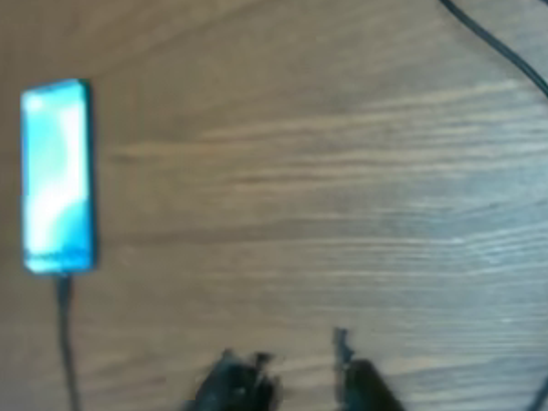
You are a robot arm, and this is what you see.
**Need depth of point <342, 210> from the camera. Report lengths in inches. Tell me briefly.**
I'd say 15.6 inches.

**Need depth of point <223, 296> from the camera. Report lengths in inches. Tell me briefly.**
I'd say 17.2 inches.

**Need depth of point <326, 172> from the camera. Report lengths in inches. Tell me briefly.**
I'd say 15.8 inches.

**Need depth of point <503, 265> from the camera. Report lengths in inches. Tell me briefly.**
I'd say 13.6 inches.

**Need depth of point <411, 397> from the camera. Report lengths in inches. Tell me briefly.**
I'd say 14.5 inches.

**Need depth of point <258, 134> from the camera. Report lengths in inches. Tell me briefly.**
I'd say 16.9 inches.

